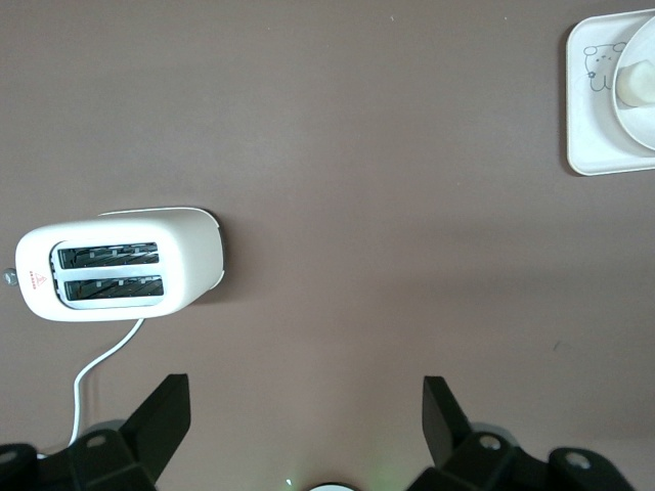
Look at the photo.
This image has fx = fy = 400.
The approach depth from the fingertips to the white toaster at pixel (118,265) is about 33.6 cm.
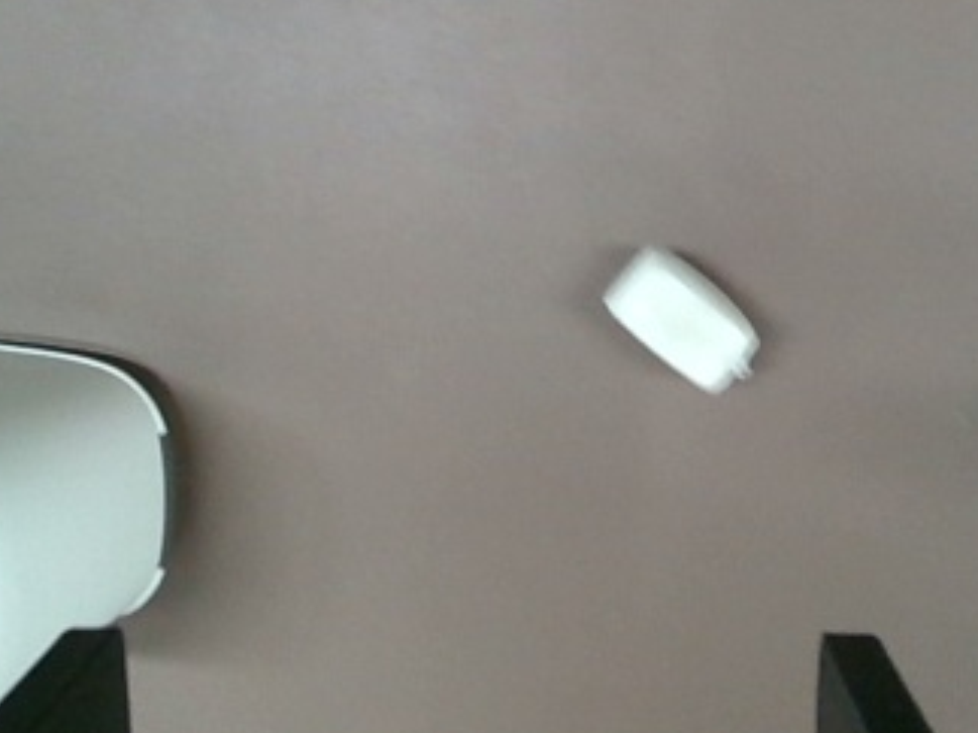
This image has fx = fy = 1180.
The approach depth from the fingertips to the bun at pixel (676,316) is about 35.1 cm.
